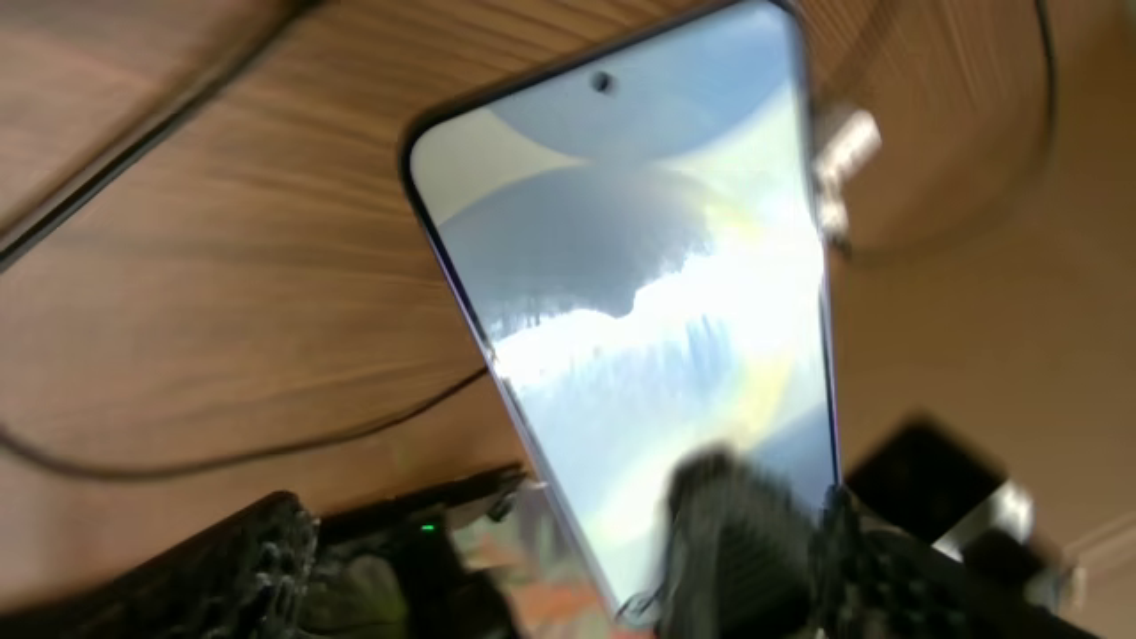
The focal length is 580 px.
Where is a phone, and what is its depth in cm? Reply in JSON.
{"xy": [609, 183], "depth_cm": 9.9}
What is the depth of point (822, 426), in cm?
14.3
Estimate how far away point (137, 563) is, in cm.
38.4
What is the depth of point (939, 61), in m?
0.478
